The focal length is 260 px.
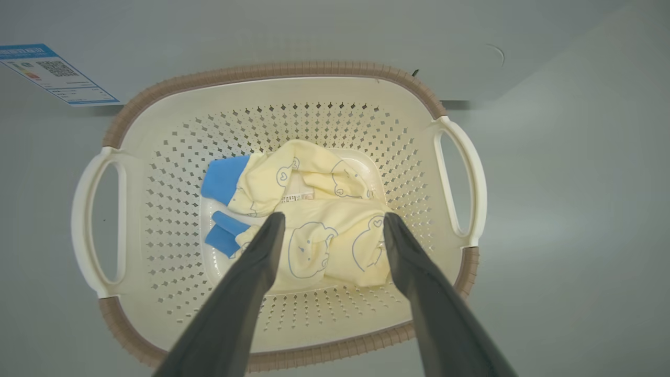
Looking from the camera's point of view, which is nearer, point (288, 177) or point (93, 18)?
point (93, 18)

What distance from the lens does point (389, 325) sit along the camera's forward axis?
0.198 m

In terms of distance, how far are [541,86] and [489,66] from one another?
0.249 meters

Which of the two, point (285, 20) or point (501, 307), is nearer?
point (285, 20)

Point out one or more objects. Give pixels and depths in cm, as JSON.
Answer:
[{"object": "basket", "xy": [272, 69], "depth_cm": 22.6}, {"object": "clothes", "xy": [314, 184], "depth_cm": 34.1}]

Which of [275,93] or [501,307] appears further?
[501,307]

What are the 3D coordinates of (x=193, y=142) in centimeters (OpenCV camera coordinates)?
(-15.4, -4.5, 27.8)

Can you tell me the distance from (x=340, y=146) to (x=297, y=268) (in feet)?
0.539

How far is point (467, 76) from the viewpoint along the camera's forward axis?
0.307 meters

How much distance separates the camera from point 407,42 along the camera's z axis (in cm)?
24.5

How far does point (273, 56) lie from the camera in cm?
25.2

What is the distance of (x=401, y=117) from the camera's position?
265 millimetres

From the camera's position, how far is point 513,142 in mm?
412

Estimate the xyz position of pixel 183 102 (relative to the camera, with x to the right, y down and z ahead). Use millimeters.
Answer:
(-136, -73, 227)

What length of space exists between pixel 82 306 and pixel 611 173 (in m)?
0.832

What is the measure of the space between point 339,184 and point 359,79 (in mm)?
149

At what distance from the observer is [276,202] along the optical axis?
1.066 feet

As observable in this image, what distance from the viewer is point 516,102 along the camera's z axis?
428 mm
